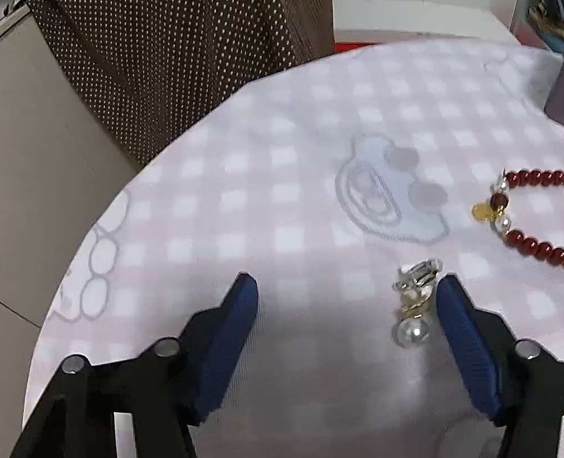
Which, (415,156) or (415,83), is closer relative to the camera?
(415,156)

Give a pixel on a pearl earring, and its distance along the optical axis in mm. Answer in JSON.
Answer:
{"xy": [415, 306], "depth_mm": 118}

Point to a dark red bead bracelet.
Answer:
(551,215)

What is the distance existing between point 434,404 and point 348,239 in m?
0.073

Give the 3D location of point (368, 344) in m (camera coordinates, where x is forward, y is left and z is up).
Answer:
(0.114, -0.029, -0.041)

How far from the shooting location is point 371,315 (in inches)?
4.72

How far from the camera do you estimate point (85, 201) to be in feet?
2.317

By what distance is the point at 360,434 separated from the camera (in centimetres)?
9.7

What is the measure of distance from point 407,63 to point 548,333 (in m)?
0.188

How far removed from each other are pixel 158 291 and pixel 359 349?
8.4cm

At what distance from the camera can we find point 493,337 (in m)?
0.074

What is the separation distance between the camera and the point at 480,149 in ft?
0.504

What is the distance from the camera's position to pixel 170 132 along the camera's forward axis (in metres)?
0.673

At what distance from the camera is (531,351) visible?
0.064 meters

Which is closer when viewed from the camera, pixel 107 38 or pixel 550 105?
pixel 550 105

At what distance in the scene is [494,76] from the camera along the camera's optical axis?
7.33 inches

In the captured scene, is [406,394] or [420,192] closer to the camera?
[406,394]

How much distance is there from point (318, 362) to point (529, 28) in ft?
4.352

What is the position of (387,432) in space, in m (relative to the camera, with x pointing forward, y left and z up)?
(0.096, -0.031, -0.069)
